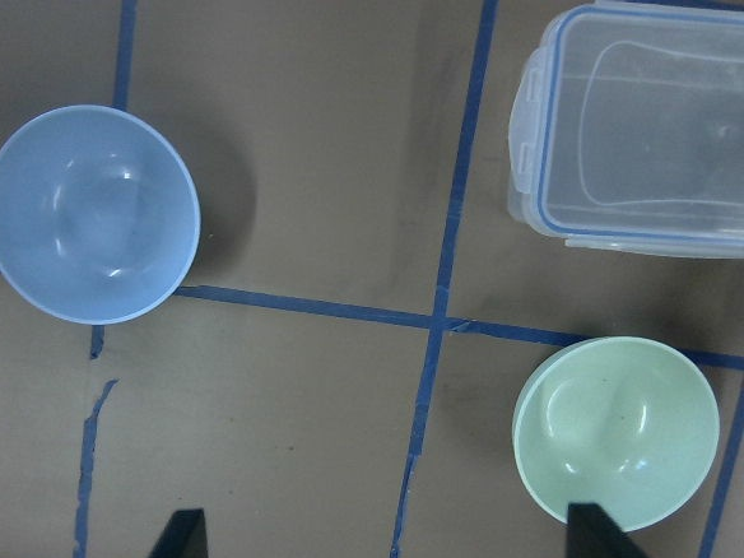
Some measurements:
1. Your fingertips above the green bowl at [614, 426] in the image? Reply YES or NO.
NO.
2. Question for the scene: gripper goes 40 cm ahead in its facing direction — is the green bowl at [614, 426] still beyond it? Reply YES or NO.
NO.
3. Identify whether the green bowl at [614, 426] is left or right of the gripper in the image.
right
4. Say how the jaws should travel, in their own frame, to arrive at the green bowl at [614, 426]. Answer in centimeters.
19 to the right / 6 down / 28 forward
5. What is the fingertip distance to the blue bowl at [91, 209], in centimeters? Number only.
35
